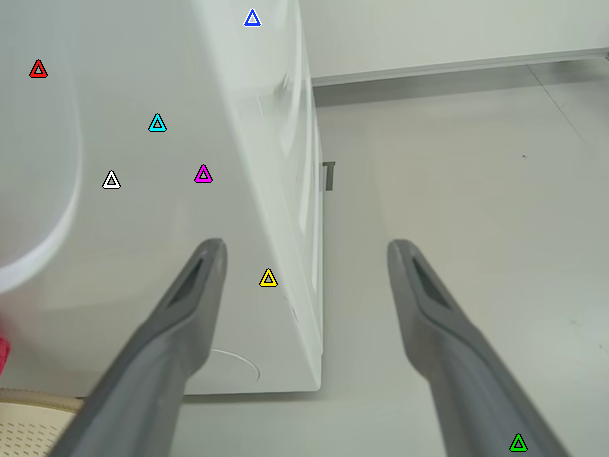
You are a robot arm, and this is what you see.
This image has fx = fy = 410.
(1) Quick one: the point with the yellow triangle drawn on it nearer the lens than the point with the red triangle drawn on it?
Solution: nope
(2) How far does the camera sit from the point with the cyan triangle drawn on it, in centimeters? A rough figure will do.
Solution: 20 centimeters
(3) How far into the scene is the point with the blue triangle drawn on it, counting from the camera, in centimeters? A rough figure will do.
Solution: 26 centimeters
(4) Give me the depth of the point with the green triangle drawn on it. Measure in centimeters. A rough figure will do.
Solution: 6 centimeters
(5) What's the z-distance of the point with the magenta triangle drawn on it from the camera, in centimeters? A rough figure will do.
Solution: 22 centimeters
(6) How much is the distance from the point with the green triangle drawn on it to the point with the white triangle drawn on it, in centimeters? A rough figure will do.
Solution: 22 centimeters
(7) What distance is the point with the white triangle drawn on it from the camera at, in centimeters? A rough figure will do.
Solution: 22 centimeters
